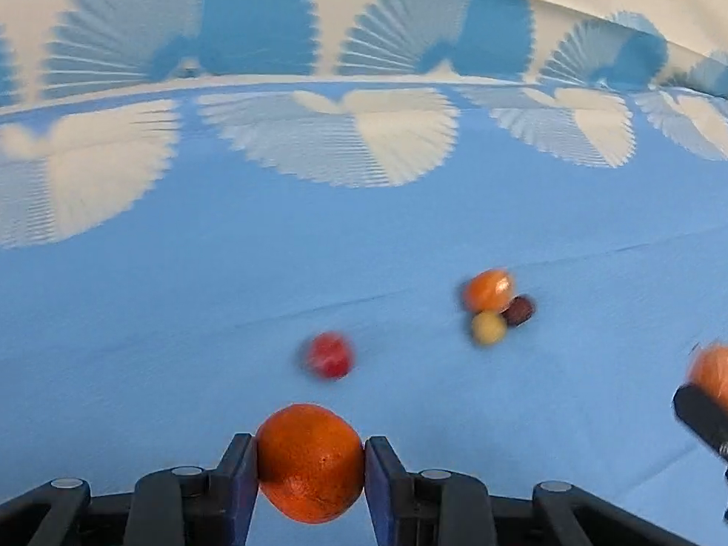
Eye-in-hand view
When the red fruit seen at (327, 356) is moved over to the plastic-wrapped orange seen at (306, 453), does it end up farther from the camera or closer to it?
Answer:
closer
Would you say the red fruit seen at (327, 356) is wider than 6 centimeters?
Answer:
no
